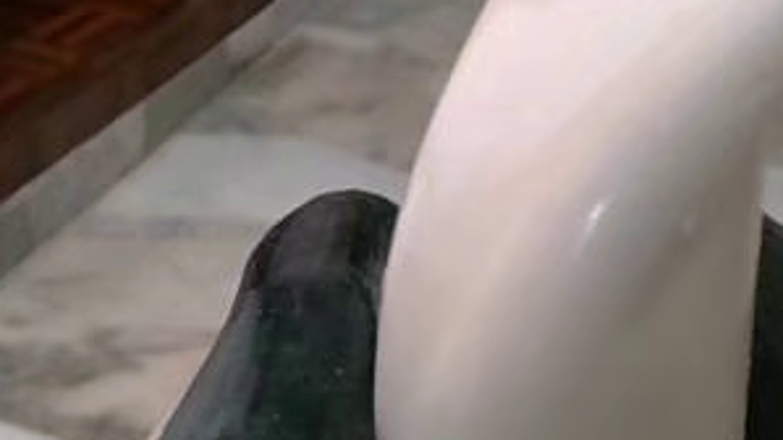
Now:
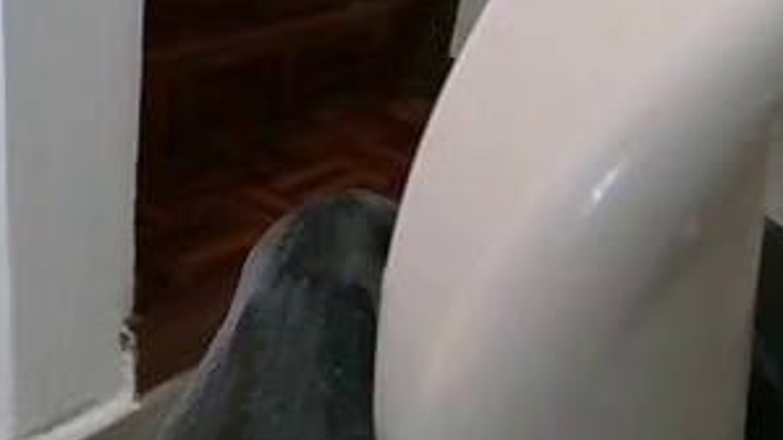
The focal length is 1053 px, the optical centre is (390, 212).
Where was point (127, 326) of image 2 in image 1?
out of view
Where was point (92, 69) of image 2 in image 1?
out of view
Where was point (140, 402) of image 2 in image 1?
out of view
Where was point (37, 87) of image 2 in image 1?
out of view
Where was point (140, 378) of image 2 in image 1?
out of view
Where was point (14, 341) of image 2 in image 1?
out of view
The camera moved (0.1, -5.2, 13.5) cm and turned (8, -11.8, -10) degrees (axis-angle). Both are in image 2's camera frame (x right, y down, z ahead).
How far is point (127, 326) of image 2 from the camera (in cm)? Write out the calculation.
Same point in image 1: out of view, so can't triangulate
Depth ≈ 101.3 cm
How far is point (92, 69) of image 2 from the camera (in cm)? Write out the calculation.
Same point in image 1: out of view, so can't triangulate
Depth ≈ 87.0 cm
